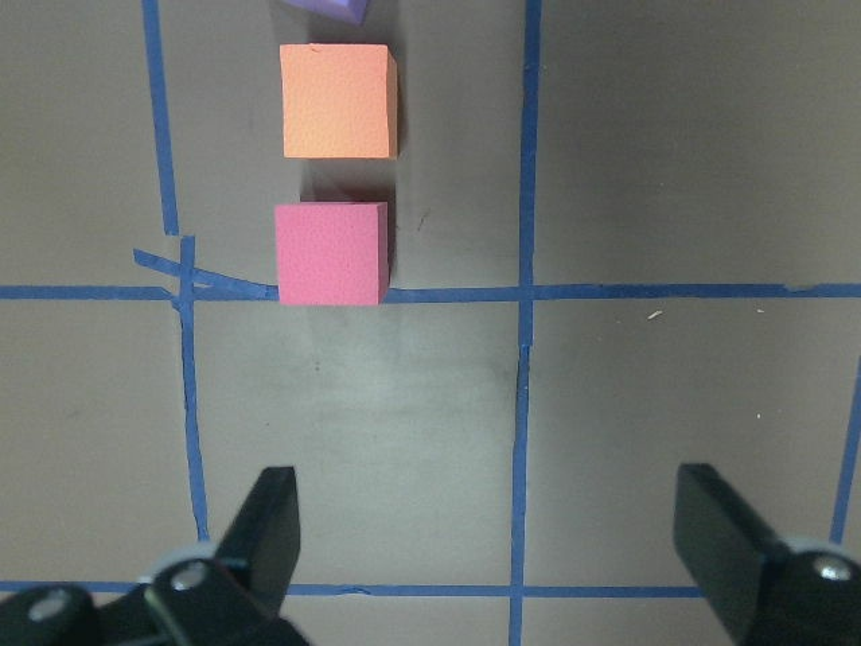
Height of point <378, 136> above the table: 6.2 centimeters
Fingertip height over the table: 28.1 centimeters
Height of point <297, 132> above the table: 6.2 centimeters
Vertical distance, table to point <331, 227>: 5.8 centimeters
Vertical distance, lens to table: 42.7 centimeters
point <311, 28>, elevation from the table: 0.0 centimeters
